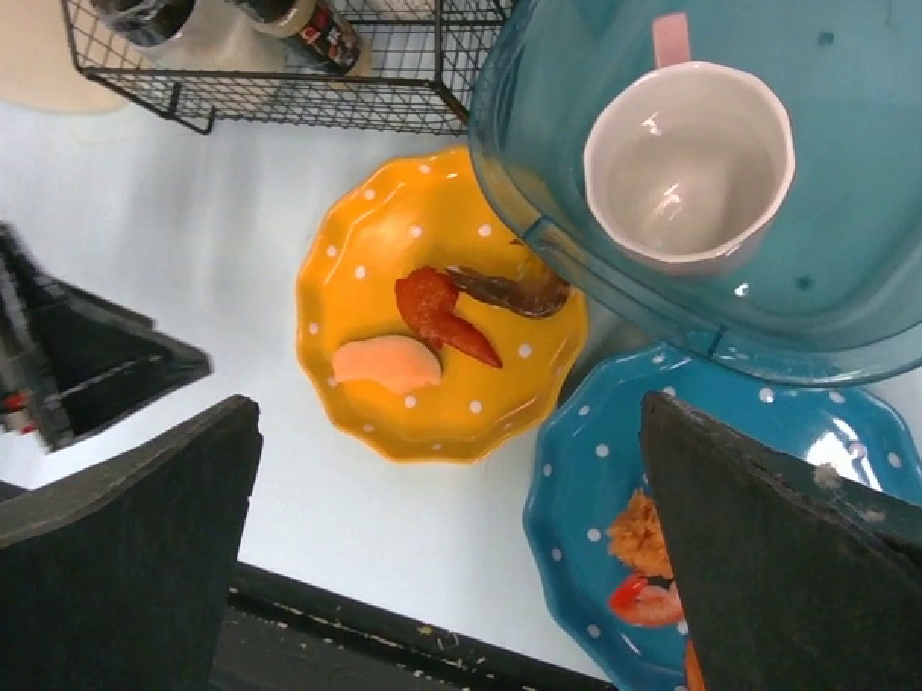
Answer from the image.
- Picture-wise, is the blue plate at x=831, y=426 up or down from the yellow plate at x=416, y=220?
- Down.
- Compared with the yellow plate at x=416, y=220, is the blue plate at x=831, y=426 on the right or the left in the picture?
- Right.
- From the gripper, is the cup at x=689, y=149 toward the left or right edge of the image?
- Right.
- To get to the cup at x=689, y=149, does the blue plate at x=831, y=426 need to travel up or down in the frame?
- Up.
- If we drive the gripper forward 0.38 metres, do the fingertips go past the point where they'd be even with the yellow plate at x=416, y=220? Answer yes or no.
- Yes.
